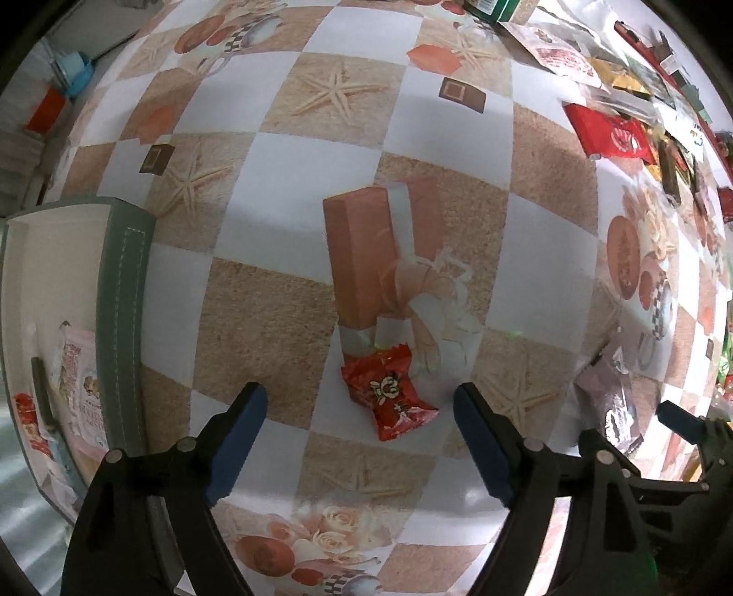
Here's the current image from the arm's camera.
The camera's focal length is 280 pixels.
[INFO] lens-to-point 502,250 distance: 11.8 cm
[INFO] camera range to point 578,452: 12.3 cm
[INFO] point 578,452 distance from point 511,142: 19.0 cm
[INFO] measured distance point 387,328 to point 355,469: 7.2 cm
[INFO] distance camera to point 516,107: 11.4 cm
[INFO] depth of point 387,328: 12.0 cm
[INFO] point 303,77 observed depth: 11.5 cm
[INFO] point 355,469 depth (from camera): 12.4 cm
